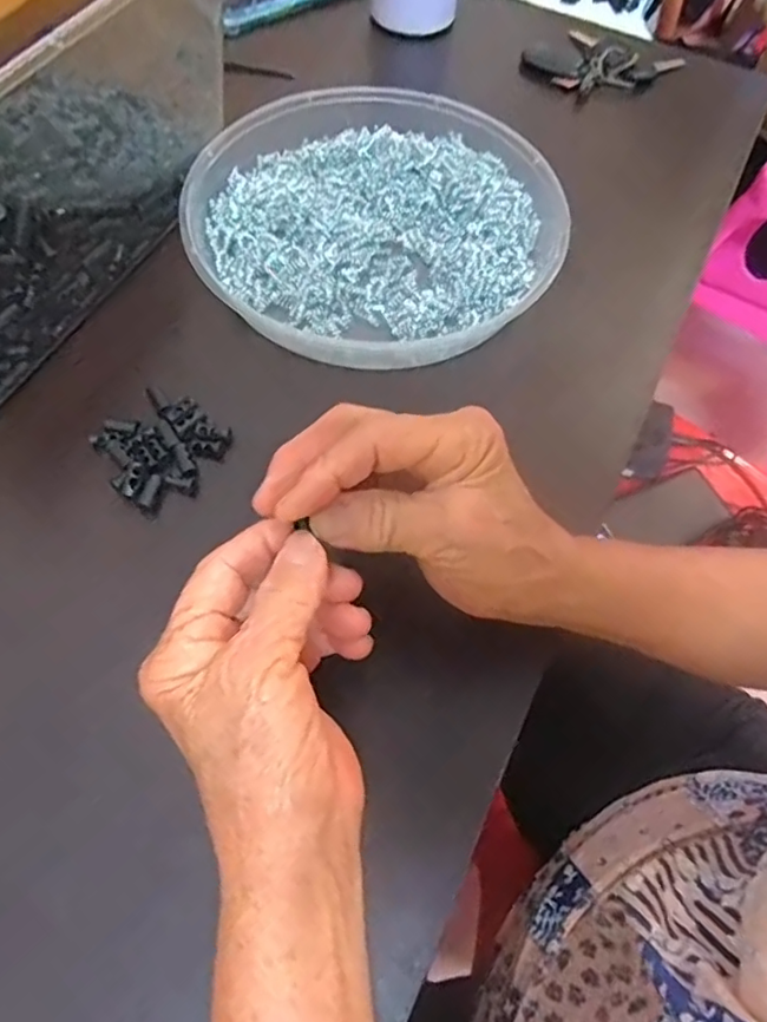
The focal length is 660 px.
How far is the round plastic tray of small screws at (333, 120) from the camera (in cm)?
43.1
